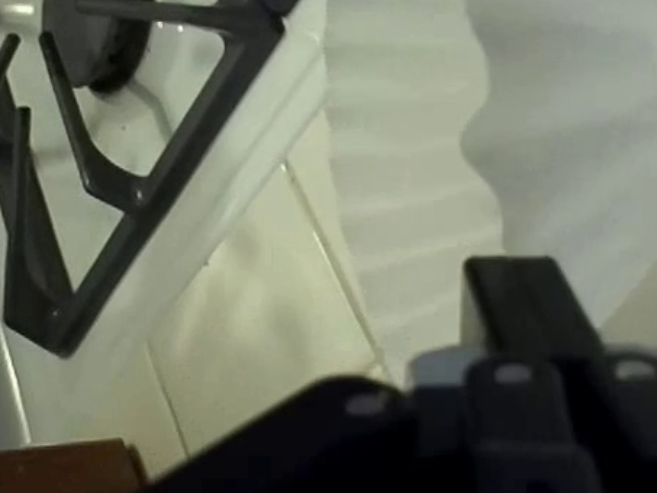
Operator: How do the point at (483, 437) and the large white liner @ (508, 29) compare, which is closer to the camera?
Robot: point at (483, 437)
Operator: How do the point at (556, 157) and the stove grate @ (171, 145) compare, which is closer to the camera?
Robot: point at (556, 157)
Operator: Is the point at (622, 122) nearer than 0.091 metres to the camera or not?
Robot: no
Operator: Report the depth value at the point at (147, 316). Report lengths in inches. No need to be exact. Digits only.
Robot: 17
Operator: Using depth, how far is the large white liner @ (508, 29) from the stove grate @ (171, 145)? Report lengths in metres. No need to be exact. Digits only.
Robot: 0.25
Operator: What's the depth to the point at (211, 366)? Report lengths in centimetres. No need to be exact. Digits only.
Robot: 40
